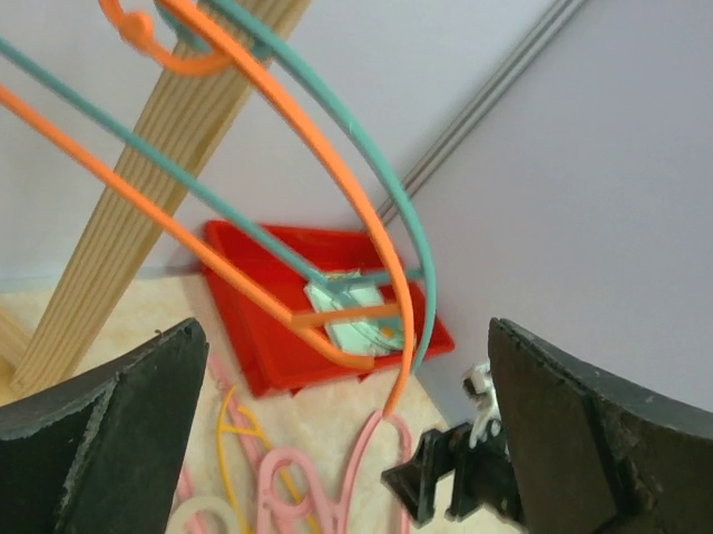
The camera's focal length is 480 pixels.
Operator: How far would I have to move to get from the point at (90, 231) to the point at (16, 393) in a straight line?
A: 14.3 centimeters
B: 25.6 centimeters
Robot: B
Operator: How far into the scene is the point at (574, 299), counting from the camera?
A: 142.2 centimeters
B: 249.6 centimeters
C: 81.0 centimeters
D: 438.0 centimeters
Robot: C
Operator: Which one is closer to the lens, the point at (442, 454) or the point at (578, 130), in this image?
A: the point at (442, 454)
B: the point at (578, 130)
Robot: A
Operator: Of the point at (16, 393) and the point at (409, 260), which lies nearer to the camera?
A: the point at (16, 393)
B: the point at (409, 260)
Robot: A
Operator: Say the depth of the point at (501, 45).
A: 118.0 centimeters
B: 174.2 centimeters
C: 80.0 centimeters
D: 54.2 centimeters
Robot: C
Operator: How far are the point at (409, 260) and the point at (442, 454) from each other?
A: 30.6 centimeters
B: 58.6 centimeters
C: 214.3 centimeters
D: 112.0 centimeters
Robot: B
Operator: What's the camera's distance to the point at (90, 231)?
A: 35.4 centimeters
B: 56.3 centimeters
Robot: A
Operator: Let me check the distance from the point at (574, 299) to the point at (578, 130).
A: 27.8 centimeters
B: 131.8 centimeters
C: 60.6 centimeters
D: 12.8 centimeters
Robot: A
